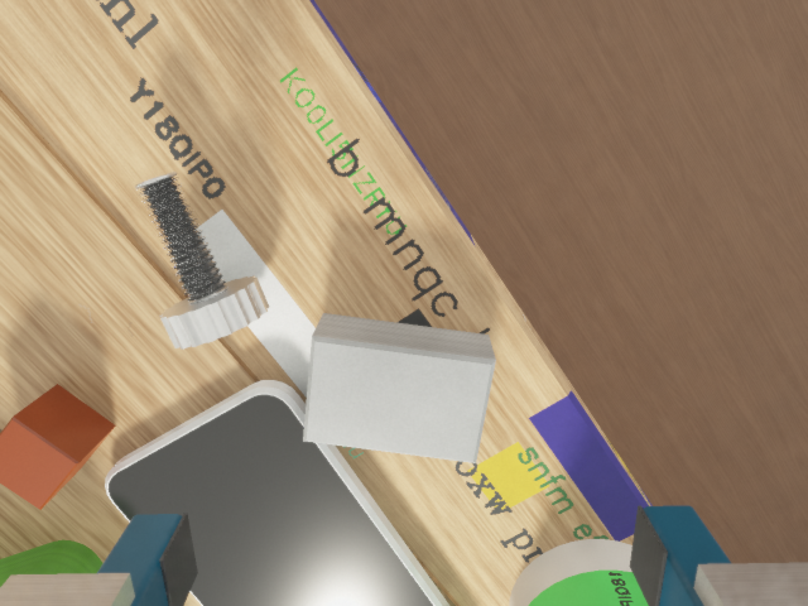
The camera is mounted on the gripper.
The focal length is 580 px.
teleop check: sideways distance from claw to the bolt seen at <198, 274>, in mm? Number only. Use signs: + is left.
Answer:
58
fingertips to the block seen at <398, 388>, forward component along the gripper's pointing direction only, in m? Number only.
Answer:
0.044
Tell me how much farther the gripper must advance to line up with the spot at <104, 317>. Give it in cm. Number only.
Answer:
6.6
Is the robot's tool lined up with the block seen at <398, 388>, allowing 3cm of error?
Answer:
Yes
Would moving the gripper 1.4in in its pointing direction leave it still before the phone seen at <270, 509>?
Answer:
Yes
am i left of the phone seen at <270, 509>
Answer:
No
